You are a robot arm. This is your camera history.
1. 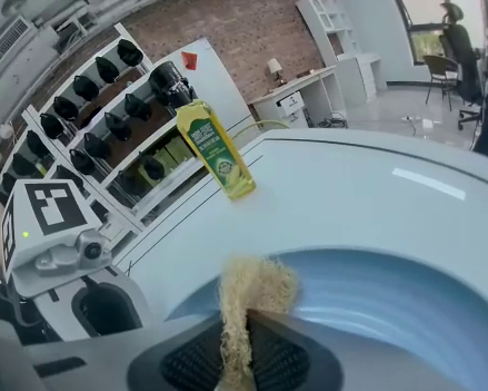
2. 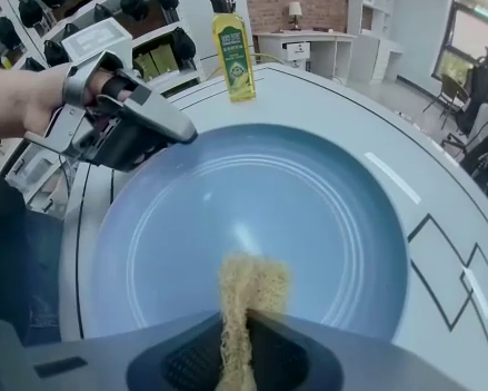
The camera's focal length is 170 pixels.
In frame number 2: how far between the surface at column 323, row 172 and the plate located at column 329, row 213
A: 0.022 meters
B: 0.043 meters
B
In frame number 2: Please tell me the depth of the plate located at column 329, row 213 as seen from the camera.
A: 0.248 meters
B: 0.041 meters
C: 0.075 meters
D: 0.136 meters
D
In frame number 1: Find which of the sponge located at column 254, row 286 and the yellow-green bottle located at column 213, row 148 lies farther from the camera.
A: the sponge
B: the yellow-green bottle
B
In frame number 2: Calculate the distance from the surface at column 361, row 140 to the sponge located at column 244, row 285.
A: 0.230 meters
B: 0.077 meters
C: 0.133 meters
A
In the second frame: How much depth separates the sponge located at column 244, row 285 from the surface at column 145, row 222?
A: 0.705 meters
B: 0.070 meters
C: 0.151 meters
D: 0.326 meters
B
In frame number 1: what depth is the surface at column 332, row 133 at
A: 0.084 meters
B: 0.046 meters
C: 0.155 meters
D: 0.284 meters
D
